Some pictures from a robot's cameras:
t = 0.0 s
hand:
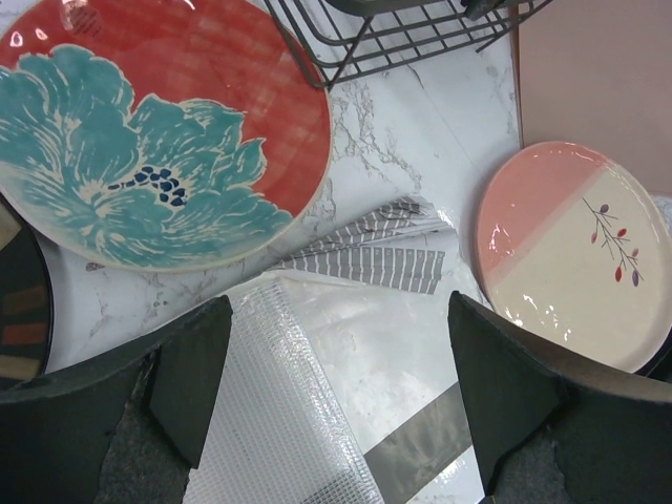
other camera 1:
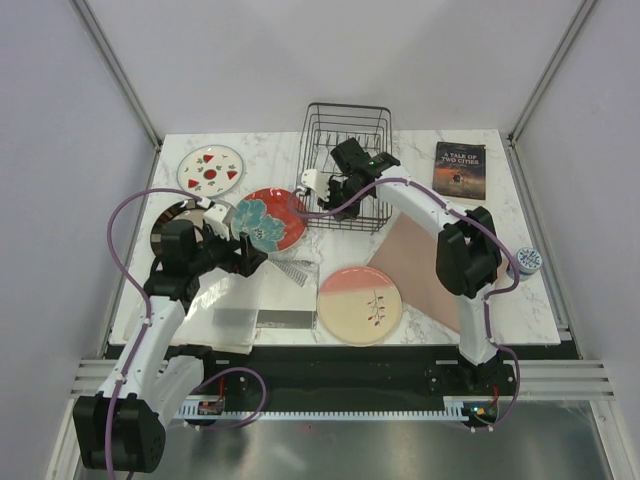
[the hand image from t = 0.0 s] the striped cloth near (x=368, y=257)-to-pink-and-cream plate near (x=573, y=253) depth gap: 7.3 cm
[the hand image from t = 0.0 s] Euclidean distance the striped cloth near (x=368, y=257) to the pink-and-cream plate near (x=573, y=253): 19.8 cm
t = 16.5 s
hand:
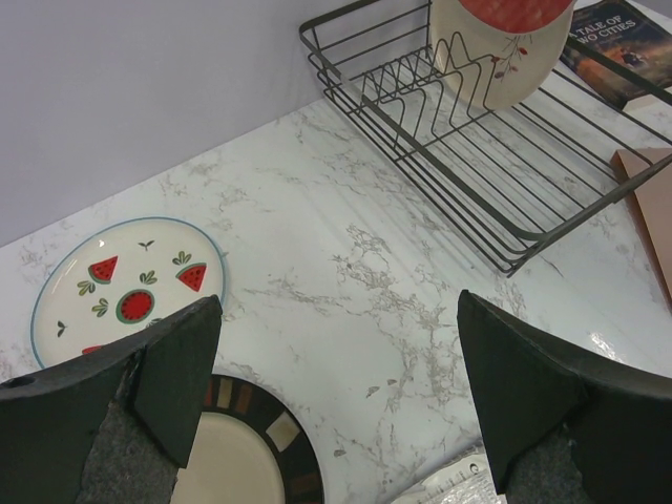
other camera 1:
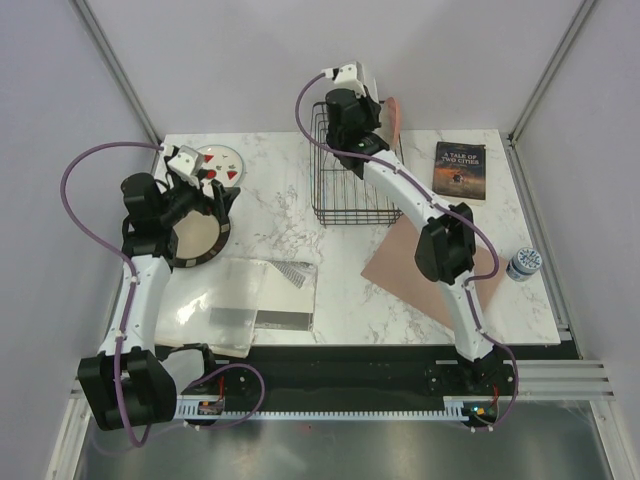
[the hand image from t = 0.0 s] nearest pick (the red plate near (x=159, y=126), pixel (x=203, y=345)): pixel (x=203, y=345)
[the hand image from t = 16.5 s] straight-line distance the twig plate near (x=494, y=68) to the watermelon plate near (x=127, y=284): 50.5 cm
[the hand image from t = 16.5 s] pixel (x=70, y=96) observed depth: 42.9 cm
